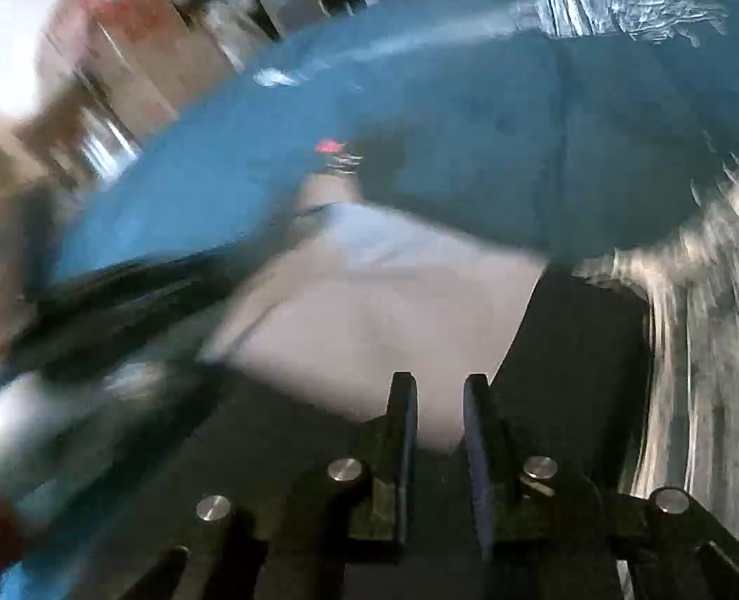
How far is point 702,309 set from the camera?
0.17m

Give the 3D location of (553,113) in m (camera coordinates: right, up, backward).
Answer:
(0.164, 0.171, -0.343)

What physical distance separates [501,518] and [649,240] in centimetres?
22.1

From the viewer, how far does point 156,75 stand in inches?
60.98

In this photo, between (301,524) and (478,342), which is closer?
(301,524)

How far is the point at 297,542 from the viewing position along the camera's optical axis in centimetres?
6.4

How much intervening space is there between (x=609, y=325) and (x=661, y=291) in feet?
0.12

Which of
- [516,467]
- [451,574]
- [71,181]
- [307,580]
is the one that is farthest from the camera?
[71,181]

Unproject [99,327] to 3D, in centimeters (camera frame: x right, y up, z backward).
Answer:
(-14.3, -1.6, -19.6)

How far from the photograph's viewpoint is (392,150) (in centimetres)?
42.9

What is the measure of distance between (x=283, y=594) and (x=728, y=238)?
0.864 ft

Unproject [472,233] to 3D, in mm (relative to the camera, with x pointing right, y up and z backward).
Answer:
(72, 47, -299)

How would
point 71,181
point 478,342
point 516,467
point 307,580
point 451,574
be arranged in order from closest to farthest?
point 307,580
point 516,467
point 451,574
point 478,342
point 71,181

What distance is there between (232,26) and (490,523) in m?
2.39

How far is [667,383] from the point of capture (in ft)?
0.55

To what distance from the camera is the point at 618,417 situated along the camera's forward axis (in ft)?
0.55

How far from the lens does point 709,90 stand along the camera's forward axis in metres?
0.26

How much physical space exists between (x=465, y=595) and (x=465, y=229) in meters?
0.24

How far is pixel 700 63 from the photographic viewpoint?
28.6 cm

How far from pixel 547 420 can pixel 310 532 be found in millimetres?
147

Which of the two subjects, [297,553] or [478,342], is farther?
[478,342]

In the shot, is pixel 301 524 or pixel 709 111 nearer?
pixel 301 524

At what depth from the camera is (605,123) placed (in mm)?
300
